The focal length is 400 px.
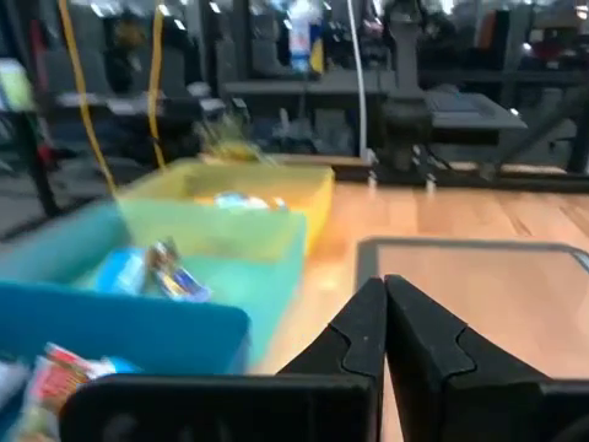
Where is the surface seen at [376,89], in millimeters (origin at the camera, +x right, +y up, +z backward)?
(201, 322, -958)

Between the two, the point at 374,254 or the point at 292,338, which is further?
the point at 374,254

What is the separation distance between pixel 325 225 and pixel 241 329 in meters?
0.31

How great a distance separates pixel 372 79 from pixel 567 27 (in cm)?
281.4

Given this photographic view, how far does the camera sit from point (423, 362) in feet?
0.21

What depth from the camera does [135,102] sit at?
2099 millimetres

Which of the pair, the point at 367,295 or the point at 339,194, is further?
the point at 339,194

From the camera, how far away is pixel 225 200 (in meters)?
0.62

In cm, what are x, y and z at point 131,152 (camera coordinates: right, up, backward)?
(-139.5, 58.9, -359.8)

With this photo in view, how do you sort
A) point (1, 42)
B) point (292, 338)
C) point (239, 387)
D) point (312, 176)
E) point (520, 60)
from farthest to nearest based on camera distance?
point (1, 42)
point (520, 60)
point (312, 176)
point (292, 338)
point (239, 387)

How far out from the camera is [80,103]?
2.22 m

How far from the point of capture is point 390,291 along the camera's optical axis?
0.09 m

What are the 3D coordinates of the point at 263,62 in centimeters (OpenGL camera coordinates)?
(-8.7, 45.6, -115.8)

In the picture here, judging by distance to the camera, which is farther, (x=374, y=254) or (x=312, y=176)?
(x=312, y=176)

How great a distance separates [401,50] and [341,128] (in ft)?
1.26

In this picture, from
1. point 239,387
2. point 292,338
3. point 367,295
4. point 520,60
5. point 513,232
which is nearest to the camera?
point 239,387

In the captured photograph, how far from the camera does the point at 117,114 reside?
83.25 inches

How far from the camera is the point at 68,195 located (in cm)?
340.5

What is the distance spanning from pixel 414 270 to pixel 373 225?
0.14m

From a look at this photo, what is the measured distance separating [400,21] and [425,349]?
30.73 inches

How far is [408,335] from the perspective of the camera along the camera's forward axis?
0.07m

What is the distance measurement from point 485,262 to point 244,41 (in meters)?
0.86

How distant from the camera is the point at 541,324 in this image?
351 mm
